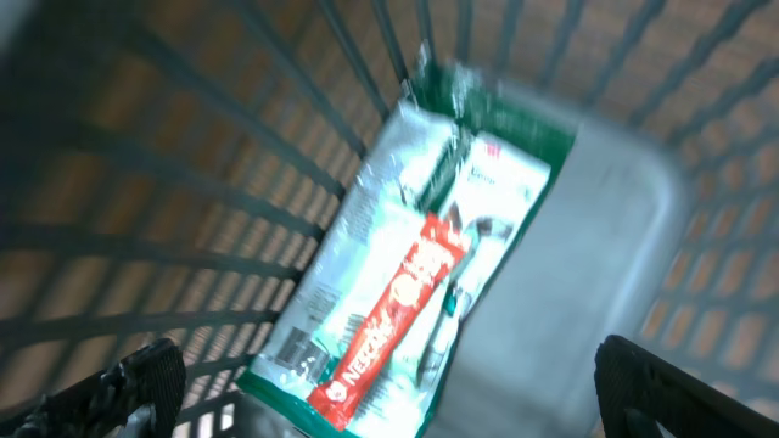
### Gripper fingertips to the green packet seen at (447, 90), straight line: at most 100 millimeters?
no

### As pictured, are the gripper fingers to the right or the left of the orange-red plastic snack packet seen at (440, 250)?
left

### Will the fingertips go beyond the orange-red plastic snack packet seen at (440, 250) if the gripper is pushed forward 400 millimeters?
yes

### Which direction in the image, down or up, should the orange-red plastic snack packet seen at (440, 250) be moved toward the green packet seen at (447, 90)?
up

